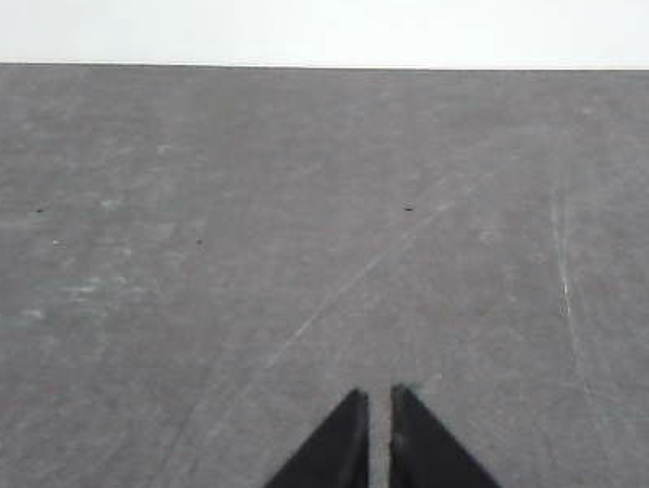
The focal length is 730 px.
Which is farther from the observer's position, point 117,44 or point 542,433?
point 117,44

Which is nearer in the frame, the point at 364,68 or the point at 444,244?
the point at 444,244

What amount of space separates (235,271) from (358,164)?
15.9cm

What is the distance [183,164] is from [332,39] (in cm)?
24.9

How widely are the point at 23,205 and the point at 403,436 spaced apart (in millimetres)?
418

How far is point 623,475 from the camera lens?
28.0 cm

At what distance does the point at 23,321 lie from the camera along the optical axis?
0.368 meters

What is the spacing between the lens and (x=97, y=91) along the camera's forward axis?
651 millimetres

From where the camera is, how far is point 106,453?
295 millimetres

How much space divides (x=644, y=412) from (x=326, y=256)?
187 mm

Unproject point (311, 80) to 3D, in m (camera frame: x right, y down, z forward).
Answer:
(-0.012, -0.153, 0.686)

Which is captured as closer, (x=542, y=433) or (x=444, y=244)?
(x=542, y=433)

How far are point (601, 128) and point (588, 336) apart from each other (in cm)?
29.0

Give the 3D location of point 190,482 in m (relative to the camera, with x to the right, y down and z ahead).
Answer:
(-0.050, 0.089, 0.282)

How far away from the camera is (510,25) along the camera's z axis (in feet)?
2.266

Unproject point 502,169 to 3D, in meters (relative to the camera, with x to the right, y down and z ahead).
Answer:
(0.129, -0.054, 0.520)

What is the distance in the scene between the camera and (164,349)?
0.349 m

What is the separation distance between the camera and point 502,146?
55.6 centimetres

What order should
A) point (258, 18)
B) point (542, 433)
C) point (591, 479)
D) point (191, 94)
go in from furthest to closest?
point (258, 18), point (191, 94), point (542, 433), point (591, 479)

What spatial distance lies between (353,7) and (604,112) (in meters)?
0.249

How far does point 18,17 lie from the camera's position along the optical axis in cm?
68.9

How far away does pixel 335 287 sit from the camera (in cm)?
39.1

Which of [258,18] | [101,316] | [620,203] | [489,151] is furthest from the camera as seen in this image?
[258,18]
